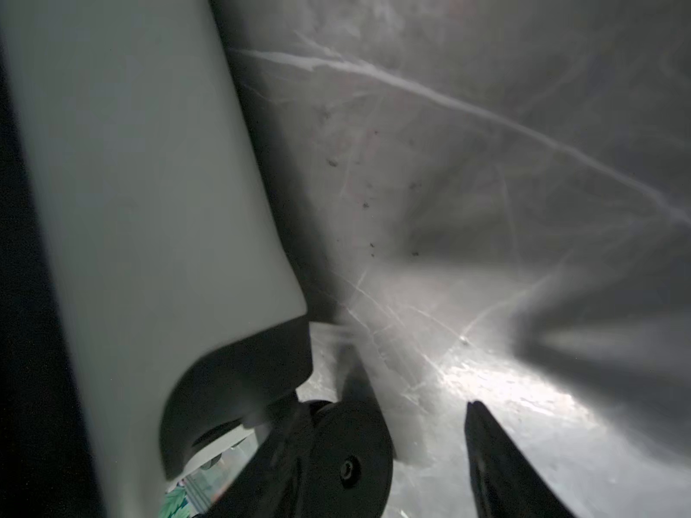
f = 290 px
[request] Along the viewing direction, how far away is point (59,156)?
[reply] 0.112 m
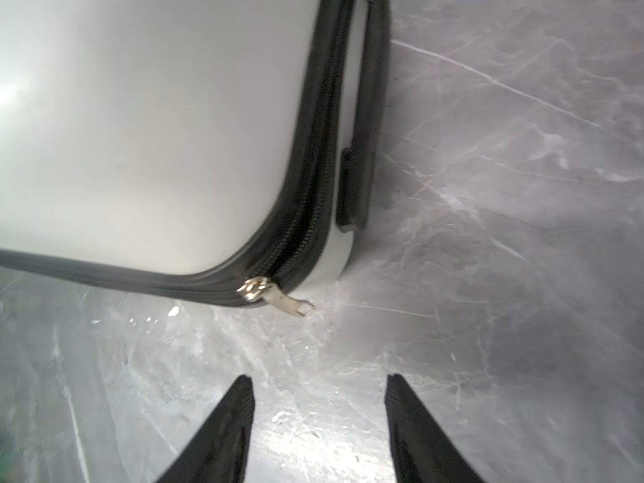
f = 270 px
[request] Along the viewing direction, how far away is point (436,393)?
[reply] 0.179 m
